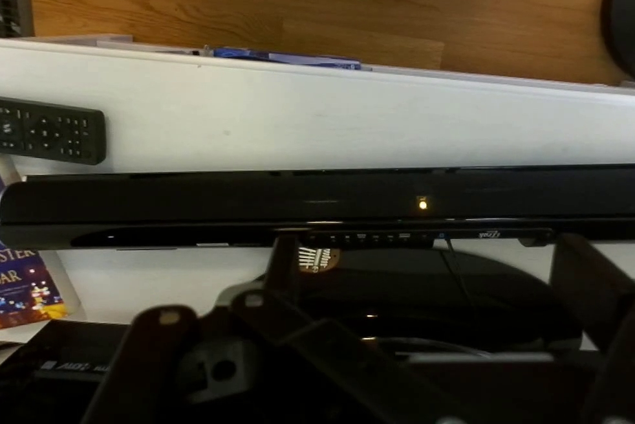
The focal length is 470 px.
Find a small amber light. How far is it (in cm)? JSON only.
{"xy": [423, 204], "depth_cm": 43.0}
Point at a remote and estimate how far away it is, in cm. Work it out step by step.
Pixel: (20, 127)
Edge pixels: (14, 154), (22, 100)
Apparent size = sqrt((22 - 14)^2 + (154 - 100)^2) = 55 px
True size: about 5.6 cm
Distance = focal length * true size / apparent size = 470 * 5.6 / 55 = 47.9 cm
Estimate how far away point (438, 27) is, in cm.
103.5
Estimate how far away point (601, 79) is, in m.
1.06
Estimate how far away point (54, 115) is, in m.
0.47
